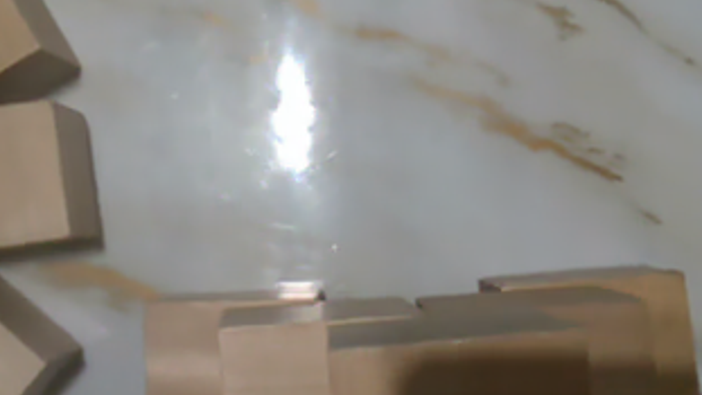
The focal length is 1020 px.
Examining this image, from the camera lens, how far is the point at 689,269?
1.331 ft

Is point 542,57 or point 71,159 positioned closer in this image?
point 71,159

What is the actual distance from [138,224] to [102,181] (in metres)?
0.023

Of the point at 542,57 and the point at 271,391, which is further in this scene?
the point at 542,57

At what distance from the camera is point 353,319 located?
0.955 ft

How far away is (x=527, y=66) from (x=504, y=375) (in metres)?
0.203

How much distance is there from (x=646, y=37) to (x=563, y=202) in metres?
0.072

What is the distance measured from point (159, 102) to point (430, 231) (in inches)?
4.70

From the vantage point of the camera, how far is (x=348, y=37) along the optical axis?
0.406 meters

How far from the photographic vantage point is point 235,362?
28.5 centimetres

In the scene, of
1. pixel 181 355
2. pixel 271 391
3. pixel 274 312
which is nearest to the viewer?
pixel 271 391

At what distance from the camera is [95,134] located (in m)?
0.404

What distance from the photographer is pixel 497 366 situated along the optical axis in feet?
0.751

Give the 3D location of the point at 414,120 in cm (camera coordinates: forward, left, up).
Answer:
(40.6, -2.5, 3.0)

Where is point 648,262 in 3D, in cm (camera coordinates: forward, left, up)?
(40.5, -11.6, -2.5)

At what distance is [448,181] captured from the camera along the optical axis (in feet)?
1.330

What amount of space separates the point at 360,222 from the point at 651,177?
0.376ft

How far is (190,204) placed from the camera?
0.404 m

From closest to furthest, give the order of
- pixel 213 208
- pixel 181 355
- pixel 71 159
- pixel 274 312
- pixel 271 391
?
pixel 271 391, pixel 274 312, pixel 181 355, pixel 71 159, pixel 213 208

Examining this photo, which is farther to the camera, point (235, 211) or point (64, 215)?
point (235, 211)

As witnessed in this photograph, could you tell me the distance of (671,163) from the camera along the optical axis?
40.7 centimetres

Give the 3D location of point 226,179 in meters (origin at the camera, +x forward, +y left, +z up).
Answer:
(0.404, 0.050, 0.007)

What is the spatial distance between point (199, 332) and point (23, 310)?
8.3 centimetres
